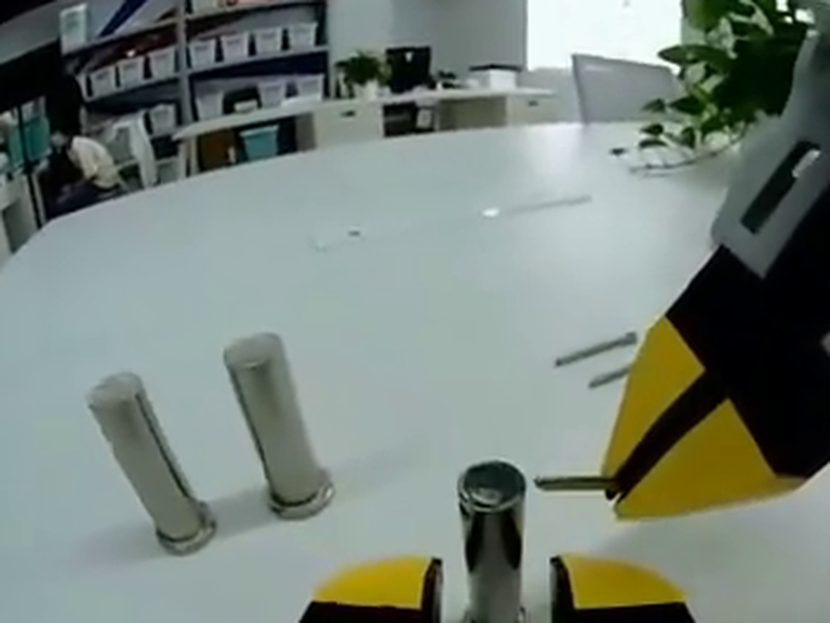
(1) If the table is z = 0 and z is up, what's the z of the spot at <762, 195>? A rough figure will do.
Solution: 0.11 m
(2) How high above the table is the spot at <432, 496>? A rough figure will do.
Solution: 0.00 m
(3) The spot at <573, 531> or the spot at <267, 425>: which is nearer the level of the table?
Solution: The spot at <573, 531>
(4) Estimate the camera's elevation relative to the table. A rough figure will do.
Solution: 0.14 m
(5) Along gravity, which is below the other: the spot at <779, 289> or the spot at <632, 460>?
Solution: The spot at <632, 460>
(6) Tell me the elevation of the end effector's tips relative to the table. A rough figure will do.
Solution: 0.03 m
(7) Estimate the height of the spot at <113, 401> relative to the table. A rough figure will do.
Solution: 0.06 m
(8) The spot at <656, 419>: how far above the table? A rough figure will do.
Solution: 0.06 m
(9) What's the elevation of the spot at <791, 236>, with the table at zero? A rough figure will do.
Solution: 0.11 m
